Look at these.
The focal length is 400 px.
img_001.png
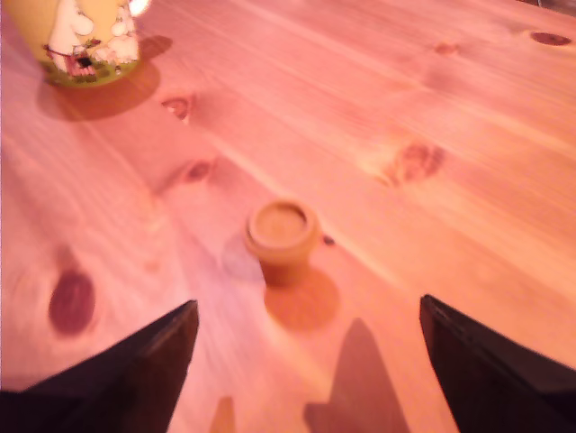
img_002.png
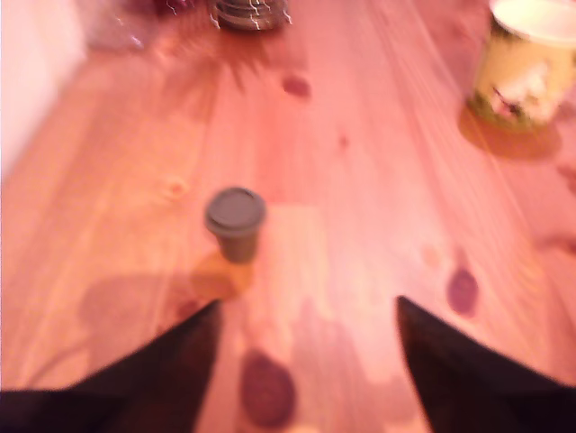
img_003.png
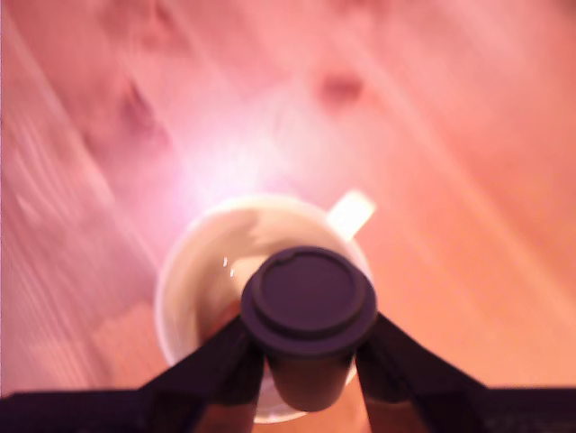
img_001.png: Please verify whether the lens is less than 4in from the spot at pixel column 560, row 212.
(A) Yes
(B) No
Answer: (B) No
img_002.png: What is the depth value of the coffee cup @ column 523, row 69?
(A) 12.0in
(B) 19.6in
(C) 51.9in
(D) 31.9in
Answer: (A) 12.0in
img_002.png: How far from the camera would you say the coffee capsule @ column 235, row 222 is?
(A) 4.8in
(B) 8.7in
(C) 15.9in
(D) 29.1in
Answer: (B) 8.7in
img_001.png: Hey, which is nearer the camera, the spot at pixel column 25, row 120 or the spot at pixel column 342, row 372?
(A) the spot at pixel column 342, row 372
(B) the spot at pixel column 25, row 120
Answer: (A) the spot at pixel column 342, row 372
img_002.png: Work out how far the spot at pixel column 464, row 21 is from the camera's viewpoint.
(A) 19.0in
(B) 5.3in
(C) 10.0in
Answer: (A) 19.0in
